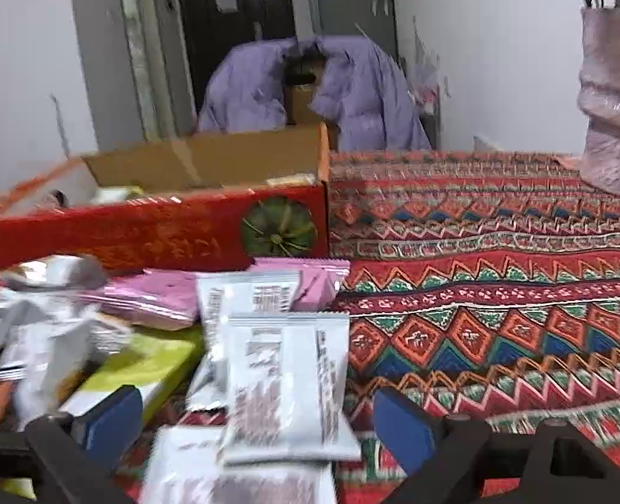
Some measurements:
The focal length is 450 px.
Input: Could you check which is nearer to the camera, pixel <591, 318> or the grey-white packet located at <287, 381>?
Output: the grey-white packet located at <287, 381>
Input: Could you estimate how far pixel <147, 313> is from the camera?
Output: 24.3 centimetres
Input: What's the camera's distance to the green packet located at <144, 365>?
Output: 22.8 centimetres
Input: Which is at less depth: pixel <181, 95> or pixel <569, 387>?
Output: pixel <569, 387>
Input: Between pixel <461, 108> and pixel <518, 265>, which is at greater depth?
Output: pixel <461, 108>
